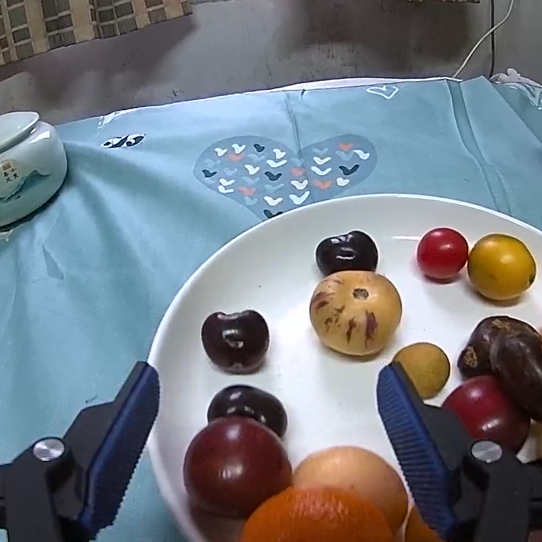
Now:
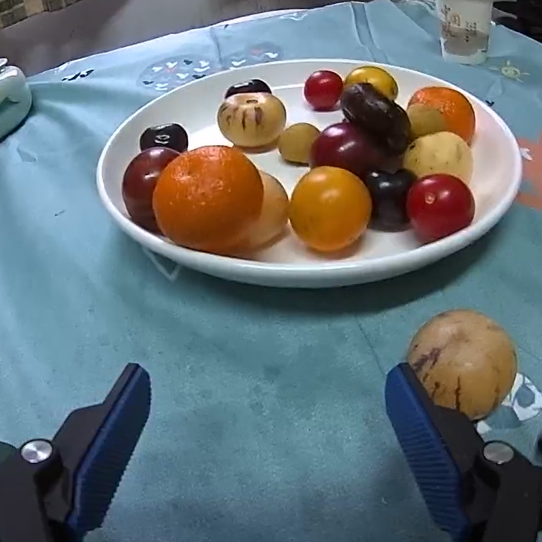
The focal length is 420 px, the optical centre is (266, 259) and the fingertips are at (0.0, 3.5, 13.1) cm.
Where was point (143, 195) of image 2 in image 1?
[215, 501]
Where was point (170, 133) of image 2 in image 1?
[244, 326]
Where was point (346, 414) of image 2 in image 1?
out of view
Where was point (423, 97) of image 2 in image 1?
out of view
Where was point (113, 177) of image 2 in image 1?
[168, 420]
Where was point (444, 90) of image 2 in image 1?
out of view
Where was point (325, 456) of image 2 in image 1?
out of view
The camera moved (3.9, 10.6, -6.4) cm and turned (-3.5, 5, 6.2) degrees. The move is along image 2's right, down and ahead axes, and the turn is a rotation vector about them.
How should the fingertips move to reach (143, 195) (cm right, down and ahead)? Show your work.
Same point in image 1: (215, 501)
Lens distortion: too large to triangulate
Depth ≈ 18.9 cm
Right of the camera ≈ -5.8 cm
Down from the camera ≈ -3.0 cm
Offset = (right, down, depth) - fingertips = (-5.8, -3.0, 18.9) - (0.0, 3.5, 13.1) = (-5.8, -6.5, 5.8) cm
Would closing now pinch that exact spot? no
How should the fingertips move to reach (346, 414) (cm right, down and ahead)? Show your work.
Same point in image 1: out of view, so can't triangulate
Depth ≈ 14.8 cm
Right of the camera ≈ 3.0 cm
Down from the camera ≈ 5.8 cm
Offset = (right, down, depth) - fingertips = (3.0, 5.8, 14.8) - (0.0, 3.5, 13.1) = (3.0, 2.3, 1.7) cm
Would closing now pinch that exact spot? no
